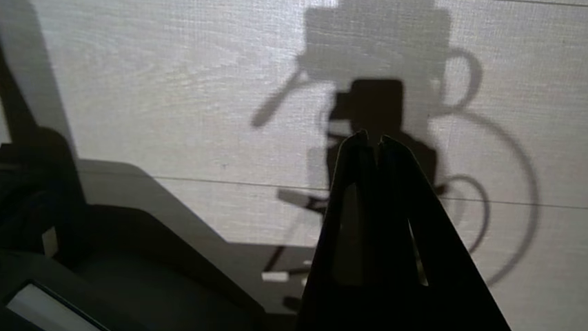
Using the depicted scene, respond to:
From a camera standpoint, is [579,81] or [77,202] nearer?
[579,81]

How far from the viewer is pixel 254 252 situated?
500 mm

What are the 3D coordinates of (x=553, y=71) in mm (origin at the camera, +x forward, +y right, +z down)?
(382, 237, -86)

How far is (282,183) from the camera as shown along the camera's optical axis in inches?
18.16

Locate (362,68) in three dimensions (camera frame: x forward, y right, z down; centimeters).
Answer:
(40.5, 6.4, -8.9)

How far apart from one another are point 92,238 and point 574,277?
1.772 feet

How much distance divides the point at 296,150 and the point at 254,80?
7.9cm

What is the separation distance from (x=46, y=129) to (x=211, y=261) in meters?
0.215

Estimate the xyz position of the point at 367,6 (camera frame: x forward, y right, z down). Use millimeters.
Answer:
(383, 65, -139)

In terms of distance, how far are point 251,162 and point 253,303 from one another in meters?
0.181

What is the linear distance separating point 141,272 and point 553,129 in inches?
16.59

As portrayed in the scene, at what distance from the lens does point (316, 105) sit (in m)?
0.424

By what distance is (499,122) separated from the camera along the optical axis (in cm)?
40.7

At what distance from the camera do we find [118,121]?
45.6 centimetres

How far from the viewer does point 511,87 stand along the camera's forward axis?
0.393 metres

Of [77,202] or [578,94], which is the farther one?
[77,202]

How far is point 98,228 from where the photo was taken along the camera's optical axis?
20.16 inches

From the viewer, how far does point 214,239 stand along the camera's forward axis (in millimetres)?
499

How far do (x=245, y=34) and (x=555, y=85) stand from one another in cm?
28.9

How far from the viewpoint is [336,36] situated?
1.299 ft
